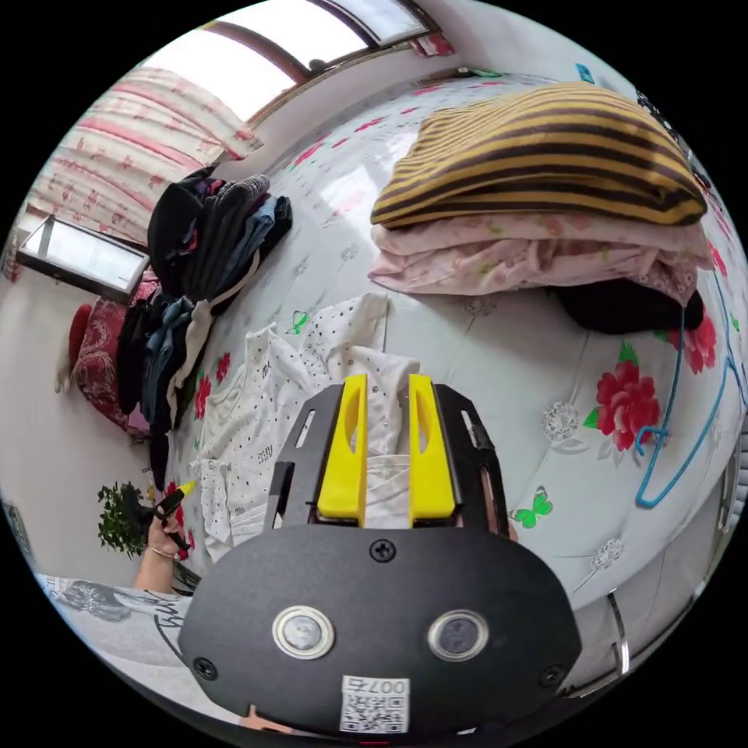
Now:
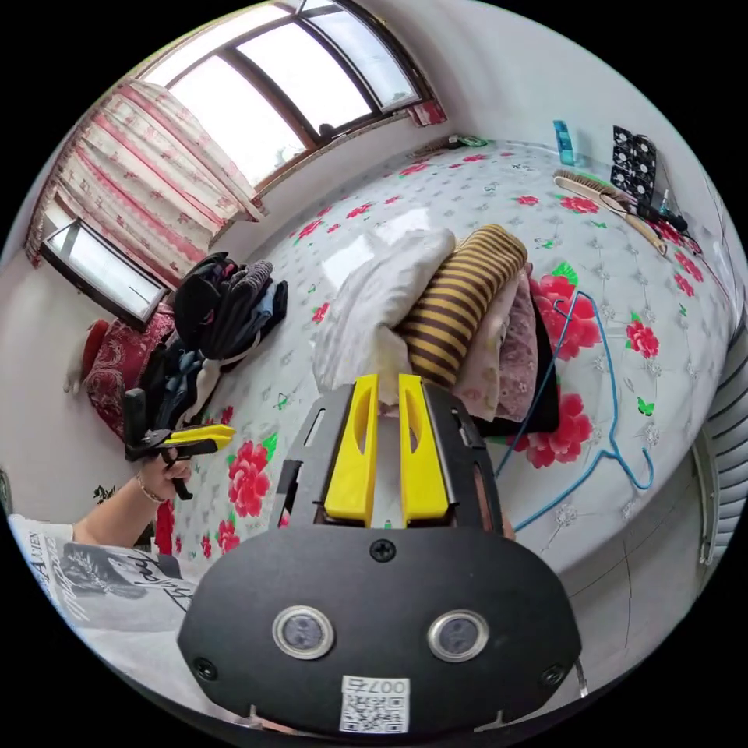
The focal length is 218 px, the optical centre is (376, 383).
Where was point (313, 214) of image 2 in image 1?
[310, 143]
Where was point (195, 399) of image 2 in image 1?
[184, 357]
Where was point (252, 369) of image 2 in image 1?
[251, 298]
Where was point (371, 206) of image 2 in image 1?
[384, 118]
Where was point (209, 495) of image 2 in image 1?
[211, 475]
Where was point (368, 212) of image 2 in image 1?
[383, 122]
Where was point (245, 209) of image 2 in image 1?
[229, 150]
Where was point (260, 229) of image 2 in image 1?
[247, 167]
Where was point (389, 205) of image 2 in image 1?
[407, 114]
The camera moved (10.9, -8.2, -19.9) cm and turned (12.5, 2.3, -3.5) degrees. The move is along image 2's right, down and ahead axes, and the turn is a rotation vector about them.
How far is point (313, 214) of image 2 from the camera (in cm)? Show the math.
Match in image 1: (310, 143)
Lens distortion: too large to triangulate
Depth ≈ 139.7 cm
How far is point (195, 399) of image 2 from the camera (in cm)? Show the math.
Match in image 1: (184, 357)
Lens distortion: too large to triangulate
Depth ≈ 80.5 cm
